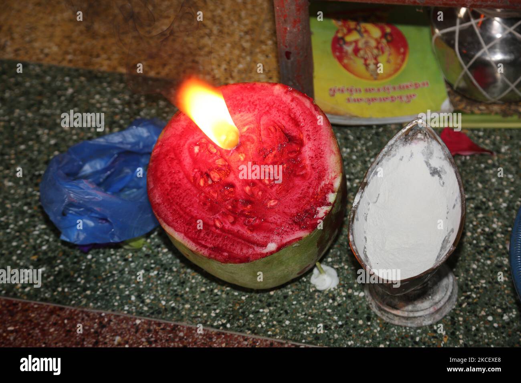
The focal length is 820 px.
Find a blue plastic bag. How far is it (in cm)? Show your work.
Pixel: (102, 186)
Opposite edges: (60, 237), (158, 121)
Apparent size = √((158 - 60)² + (237 - 121)²) = 152 px
True size ≈ 13.5 cm
Depth = focal length · true size / apparent size = 820 · 13.5 / 152 = 72.8 cm
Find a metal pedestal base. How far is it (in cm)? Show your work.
Pixel: (416, 301)
Opposite edges: (372, 310), (457, 292)
Apparent size = √((457 - 372)² + (310 - 292)²) = 87 px
True size ≈ 7.2 cm
Depth = focal length · true size / apparent size = 820 · 7.2 / 87 = 67.9 cm
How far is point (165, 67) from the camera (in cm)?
86.5
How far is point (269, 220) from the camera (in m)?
0.617
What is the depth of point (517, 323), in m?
0.680
